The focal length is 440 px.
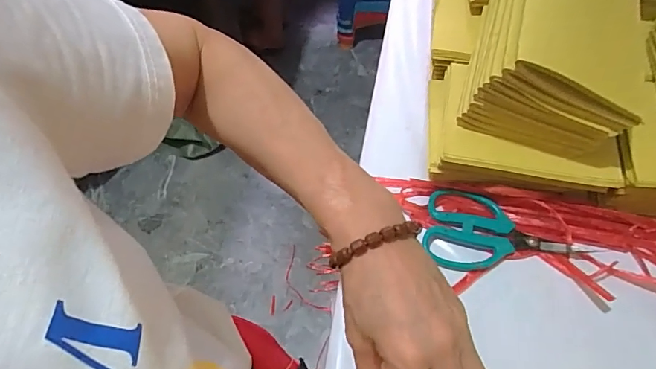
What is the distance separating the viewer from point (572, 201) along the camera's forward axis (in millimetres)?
439

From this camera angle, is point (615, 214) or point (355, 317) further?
point (615, 214)

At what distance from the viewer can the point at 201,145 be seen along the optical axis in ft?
5.256

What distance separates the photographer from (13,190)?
0.142m

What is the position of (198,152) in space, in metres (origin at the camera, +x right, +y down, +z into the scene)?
(-0.469, -0.115, 1.612)

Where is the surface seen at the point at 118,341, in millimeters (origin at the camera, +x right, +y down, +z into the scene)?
(-69, 52, 146)

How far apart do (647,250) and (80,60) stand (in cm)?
48.3

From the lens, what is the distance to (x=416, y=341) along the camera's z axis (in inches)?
8.97

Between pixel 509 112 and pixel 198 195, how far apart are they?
136.2 cm

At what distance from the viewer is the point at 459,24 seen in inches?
20.41

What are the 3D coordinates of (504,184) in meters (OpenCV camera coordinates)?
(0.176, 0.000, 0.442)

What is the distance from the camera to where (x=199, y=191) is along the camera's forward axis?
1.599 meters

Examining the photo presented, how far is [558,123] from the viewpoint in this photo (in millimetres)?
378

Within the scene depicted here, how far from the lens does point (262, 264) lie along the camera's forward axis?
139.7 cm

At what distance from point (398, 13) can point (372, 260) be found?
46.5 cm

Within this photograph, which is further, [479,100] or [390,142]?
[390,142]

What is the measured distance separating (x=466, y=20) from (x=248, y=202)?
3.710ft

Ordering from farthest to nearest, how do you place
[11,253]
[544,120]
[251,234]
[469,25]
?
[251,234]
[469,25]
[544,120]
[11,253]

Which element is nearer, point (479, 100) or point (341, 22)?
point (479, 100)

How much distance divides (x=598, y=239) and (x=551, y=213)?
1.88 inches

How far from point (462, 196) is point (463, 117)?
0.087 meters

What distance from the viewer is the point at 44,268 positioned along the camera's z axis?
0.138 meters

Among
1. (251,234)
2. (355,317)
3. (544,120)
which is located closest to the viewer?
(355,317)
